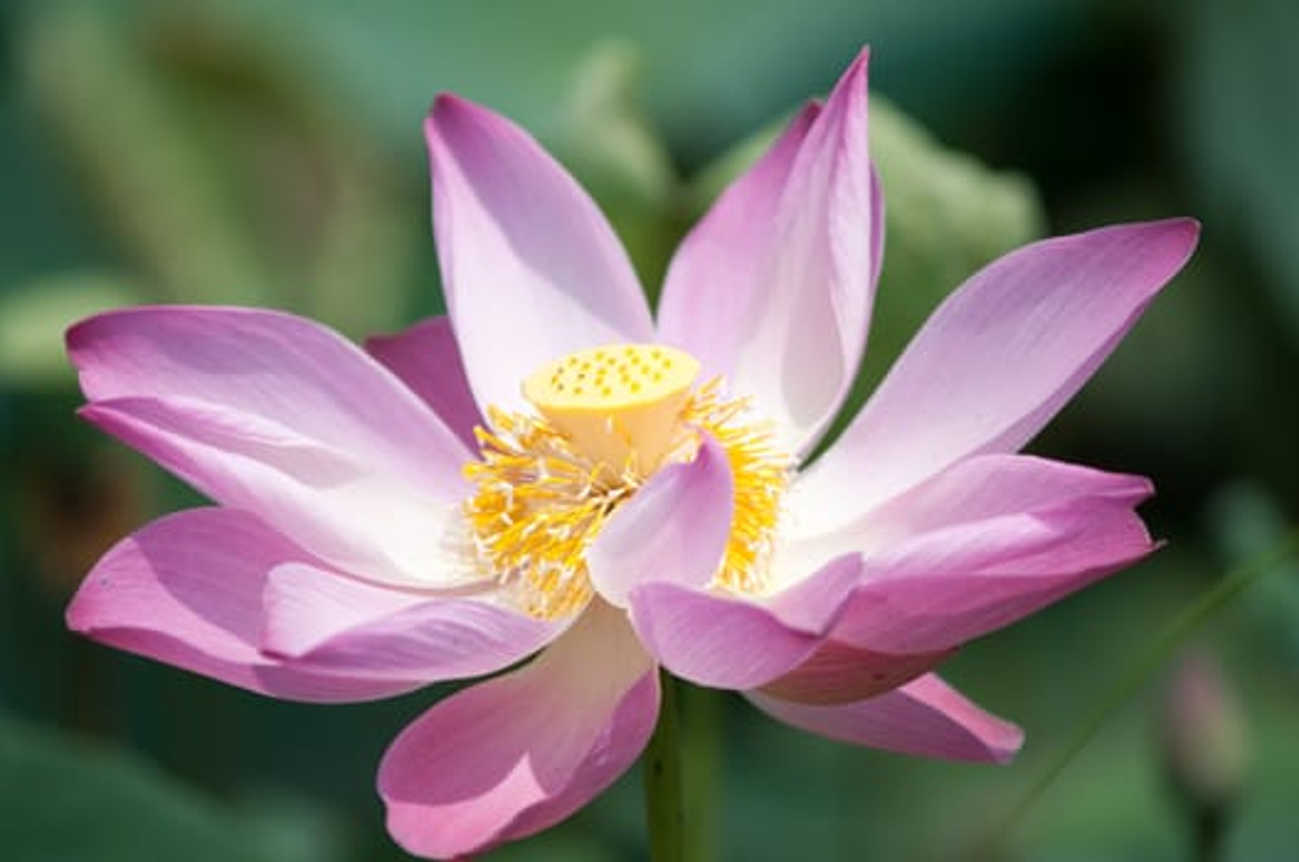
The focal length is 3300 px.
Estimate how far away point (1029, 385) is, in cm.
56.9
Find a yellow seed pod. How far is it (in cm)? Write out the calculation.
Location: (617, 402)
Endpoints: (523, 395), (684, 402)
Size in the image = sqrt((684 - 523)^2 + (402 - 395)^2) = 161 px
Real size: about 3.0 cm
Depth = focal length * real size / size in the image = 3300 * 3.0 / 161 = 61.5 cm
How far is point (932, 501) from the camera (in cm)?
56.4
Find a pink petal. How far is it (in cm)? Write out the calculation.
Location: (215, 609)
Endpoints: (97, 565), (506, 663)
Size in the image = sqrt((506 - 97)^2 + (663 - 565)^2) = 421 px
Real size: about 7.1 cm
Depth = focal length * real size / size in the image = 3300 * 7.1 / 421 = 55.7 cm
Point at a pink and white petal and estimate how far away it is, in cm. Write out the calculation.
Location: (789, 269)
Endpoints: (780, 442), (863, 52)
Size in the image = sqrt((863 - 780)^2 + (442 - 52)^2) = 399 px
Real size: about 7.6 cm
Depth = focal length * real size / size in the image = 3300 * 7.6 / 399 = 62.9 cm
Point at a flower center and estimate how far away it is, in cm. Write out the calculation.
Location: (607, 469)
Endpoints: (467, 511), (765, 424)
Size in the image = sqrt((765 - 467)^2 + (511 - 424)^2) = 310 px
Real size: about 5.8 cm
Depth = focal length * real size / size in the image = 3300 * 5.8 / 310 = 61.7 cm
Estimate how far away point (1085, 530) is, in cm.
52.5
